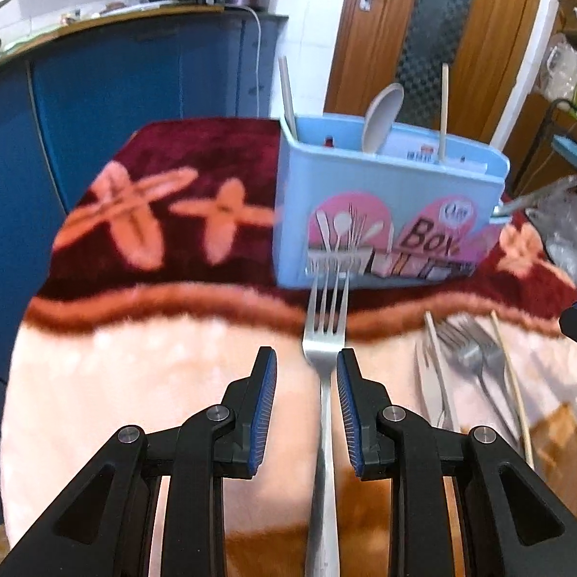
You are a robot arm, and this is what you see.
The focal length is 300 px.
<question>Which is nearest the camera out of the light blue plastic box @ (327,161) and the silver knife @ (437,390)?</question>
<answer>light blue plastic box</answer>
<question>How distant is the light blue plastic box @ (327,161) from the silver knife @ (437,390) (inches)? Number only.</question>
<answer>5.8</answer>
